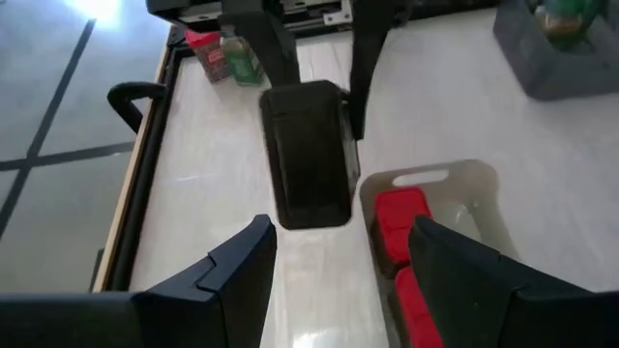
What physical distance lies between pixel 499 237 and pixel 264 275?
1.021ft

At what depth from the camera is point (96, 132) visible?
177.2cm

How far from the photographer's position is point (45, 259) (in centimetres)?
139.6

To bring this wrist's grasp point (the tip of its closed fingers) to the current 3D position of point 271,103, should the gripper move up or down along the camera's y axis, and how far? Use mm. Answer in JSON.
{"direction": "up", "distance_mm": 47}

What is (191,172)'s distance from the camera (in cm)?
44.9

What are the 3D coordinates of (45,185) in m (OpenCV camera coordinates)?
(-1.394, 0.039, 1.621)

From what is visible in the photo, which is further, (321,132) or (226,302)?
(321,132)

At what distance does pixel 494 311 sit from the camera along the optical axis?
6.2 centimetres

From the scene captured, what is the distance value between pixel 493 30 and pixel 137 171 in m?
0.599

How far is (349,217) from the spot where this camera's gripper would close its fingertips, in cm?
1.5

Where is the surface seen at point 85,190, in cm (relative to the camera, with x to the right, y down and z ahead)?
(-114.5, 6.7, 156.7)

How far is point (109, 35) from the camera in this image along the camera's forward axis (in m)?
2.300

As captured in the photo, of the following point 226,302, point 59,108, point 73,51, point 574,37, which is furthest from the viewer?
point 73,51

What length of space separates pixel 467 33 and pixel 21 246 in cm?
194.5

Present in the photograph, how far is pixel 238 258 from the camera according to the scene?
7.2cm

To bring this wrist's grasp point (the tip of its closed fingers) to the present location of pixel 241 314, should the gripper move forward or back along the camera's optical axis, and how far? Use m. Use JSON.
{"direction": "back", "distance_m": 0.040}

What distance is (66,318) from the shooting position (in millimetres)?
36

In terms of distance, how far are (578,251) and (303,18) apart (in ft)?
1.778

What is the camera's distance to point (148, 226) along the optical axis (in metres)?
0.413

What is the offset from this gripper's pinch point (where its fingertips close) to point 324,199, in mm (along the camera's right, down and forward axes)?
(-5, -11, 11)

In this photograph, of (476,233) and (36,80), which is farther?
(36,80)

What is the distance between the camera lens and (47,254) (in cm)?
140.6

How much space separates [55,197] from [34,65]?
131.0cm

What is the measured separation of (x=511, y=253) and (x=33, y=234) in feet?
6.315

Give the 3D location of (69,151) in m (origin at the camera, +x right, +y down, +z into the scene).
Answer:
(-1.353, -0.147, 1.724)

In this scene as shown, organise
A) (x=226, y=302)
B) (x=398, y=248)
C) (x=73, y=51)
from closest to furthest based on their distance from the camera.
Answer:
(x=226, y=302), (x=398, y=248), (x=73, y=51)

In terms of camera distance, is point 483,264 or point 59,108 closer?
point 483,264
